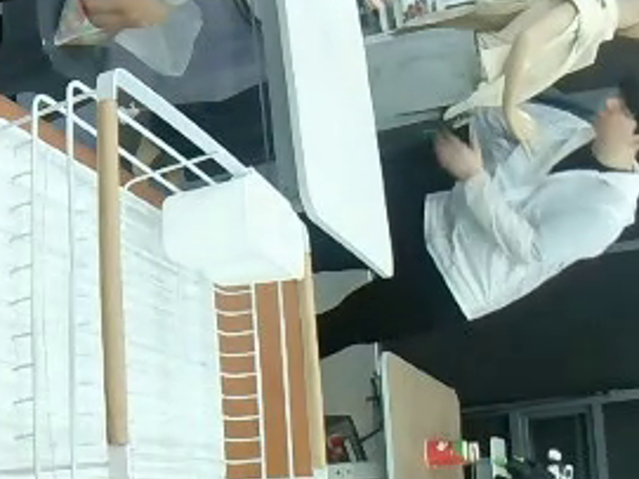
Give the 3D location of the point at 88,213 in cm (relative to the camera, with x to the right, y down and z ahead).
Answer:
(-21.2, -2.7, 77.0)

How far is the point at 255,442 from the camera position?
3.382ft

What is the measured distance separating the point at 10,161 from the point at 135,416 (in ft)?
0.85

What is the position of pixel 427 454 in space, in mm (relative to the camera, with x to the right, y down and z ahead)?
(320, 605, 2390)

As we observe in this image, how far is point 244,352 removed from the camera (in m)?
1.04

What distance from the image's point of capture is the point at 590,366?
4.94m

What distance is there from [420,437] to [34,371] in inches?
72.51

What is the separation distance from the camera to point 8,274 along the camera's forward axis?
646 millimetres

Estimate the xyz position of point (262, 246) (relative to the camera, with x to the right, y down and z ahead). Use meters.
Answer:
(-0.054, 0.006, 0.816)

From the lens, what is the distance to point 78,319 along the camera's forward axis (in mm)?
714

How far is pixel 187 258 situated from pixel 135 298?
0.283 feet

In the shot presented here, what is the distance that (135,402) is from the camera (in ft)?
2.50

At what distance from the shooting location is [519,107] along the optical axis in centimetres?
245.3

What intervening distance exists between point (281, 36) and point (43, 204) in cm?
80.8

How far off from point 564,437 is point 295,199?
155.10 inches

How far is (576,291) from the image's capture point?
5162mm

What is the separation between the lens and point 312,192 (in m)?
1.35
